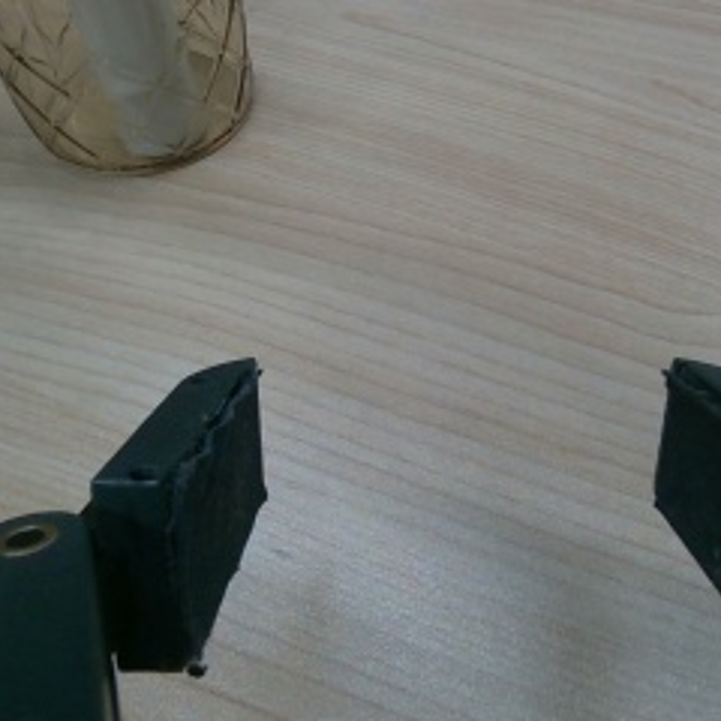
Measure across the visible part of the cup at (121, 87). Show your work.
True size ≈ 6.7 cm
Endpoints: (7, 87), (250, 87)
Size in the image = 250 - 7 = 243 px
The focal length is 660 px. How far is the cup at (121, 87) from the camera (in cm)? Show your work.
Distance = focal length * true size / size in the image = 660 * 6.7 / 243 = 18.2 cm
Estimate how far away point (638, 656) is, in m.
0.12
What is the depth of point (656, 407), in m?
0.15
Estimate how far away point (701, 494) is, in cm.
8.8
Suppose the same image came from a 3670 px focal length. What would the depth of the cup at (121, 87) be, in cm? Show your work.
Distance = focal length * true size / size in the image = 3670 * 6.7 / 243 = 101.2 cm
